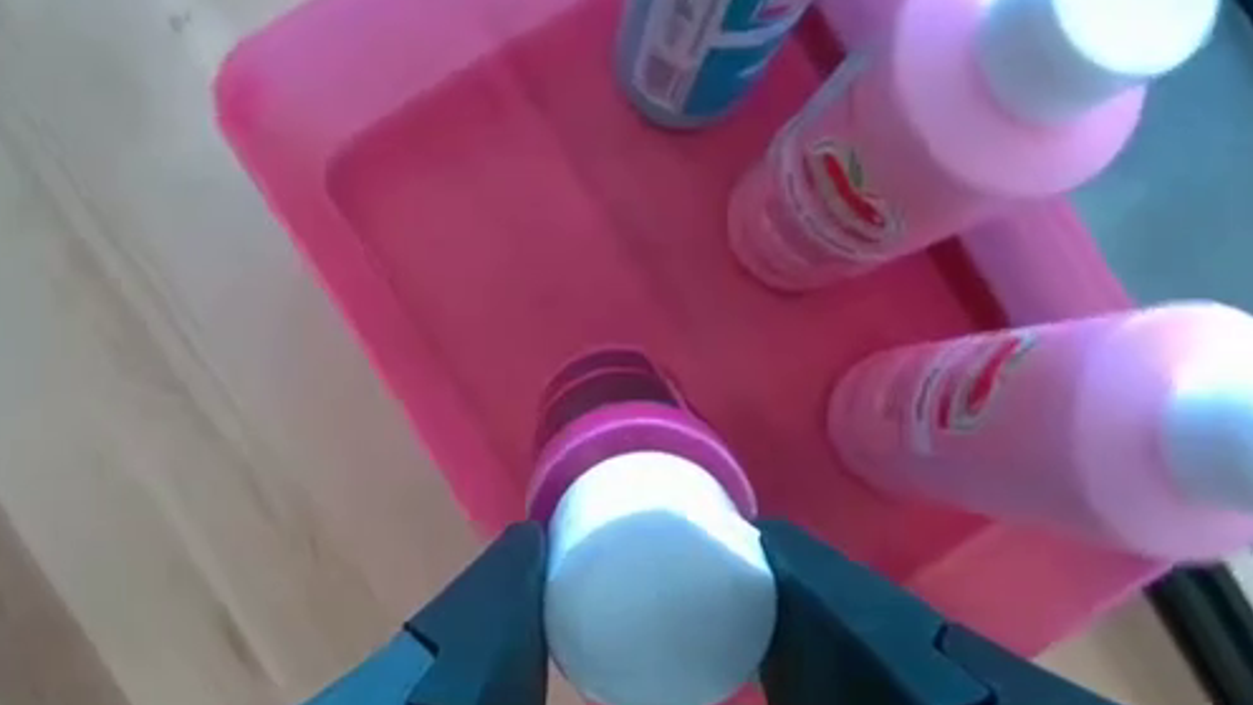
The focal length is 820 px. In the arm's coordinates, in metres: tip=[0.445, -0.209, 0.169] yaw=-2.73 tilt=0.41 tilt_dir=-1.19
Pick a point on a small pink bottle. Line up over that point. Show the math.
Small pink bottle: at (966, 120)
Spot straight below the gripper: (661, 547)
Gap right in the image ≈ 0.058 m
Gap up in the image ≈ 0.073 m
Image right, in the arm's axes = (cos(yaw), sin(yaw)) = (cos(-2.73), sin(-2.73)) = (-0.916, -0.400)
Image up, in the arm's axes = (-sin(yaw), cos(yaw)) = (0.400, -0.916)
Move = gap right · image right + gap up · image up = 0.058 · (-0.916, -0.400) + 0.073 · (0.400, -0.916) = (-0.024, -0.090) m
Target = tip + move = (0.445, -0.209) + (-0.024, -0.090) = (0.421, -0.299) m
Length of the move = √((-0.024)² + (-0.090)²) = 0.093 m
Already lined up (within 0.02 m)? 0.093 ≥ 0.02, so no
